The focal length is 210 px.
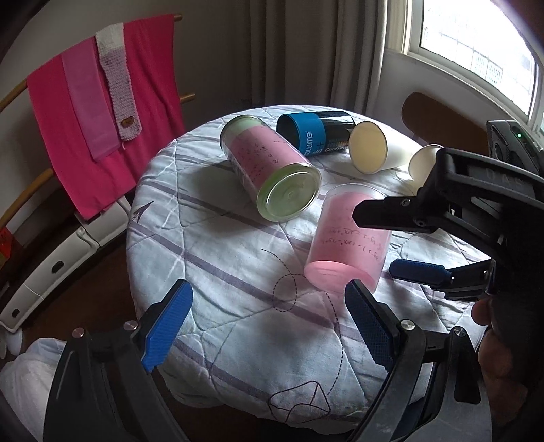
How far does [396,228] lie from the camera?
0.10 m

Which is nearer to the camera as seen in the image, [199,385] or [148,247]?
[199,385]

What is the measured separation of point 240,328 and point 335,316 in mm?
72

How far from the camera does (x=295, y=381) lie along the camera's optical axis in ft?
0.37

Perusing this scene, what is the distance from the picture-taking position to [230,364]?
120mm

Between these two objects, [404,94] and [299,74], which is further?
[299,74]

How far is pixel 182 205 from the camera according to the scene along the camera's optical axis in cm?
22.1

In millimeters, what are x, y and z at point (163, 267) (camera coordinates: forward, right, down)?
(169, -94, 39)

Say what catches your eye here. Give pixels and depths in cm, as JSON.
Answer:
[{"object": "quilted round table", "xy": [218, 282], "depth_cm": 16.1}, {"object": "blue-banded black tube", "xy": [316, 133], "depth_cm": 24.6}, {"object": "pink-lined can", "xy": [269, 170], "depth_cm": 16.7}]

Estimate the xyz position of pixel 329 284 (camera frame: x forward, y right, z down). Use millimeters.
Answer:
(147, 47, 45)

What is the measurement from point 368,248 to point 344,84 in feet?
2.86

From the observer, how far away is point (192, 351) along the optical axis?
0.410 ft

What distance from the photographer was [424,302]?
140 millimetres

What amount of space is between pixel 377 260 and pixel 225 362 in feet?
0.41

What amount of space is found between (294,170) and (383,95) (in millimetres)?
875

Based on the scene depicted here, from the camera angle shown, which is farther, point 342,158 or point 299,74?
point 299,74

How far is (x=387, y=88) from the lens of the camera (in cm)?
64.8

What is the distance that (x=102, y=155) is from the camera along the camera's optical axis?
0.66 meters
